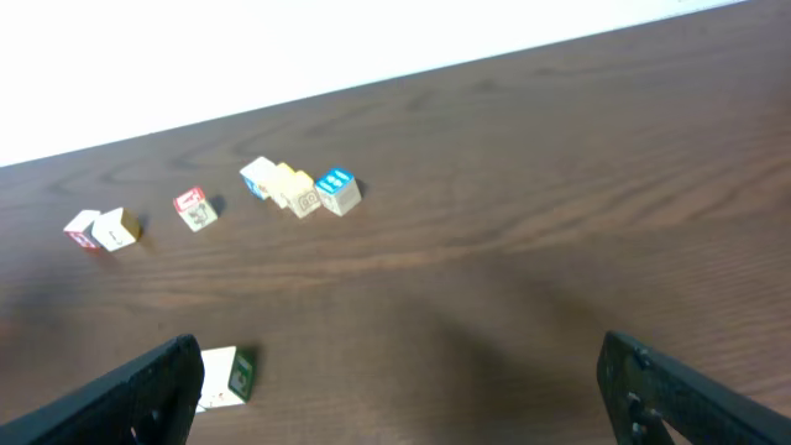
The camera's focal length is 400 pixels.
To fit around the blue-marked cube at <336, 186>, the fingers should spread 0.04 metres.
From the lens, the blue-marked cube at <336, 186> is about 0.38 metres away.
